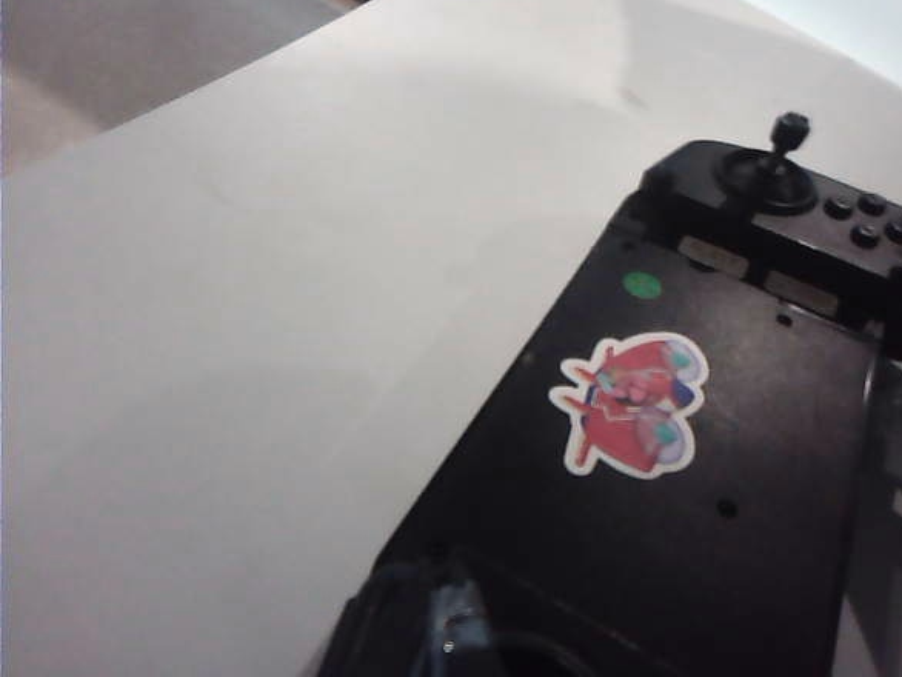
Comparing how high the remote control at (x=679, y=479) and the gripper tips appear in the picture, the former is higher.
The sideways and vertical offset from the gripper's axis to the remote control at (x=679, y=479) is 1.8 in to the right and 0.9 in down.
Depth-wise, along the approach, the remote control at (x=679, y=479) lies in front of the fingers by 1.9 in.
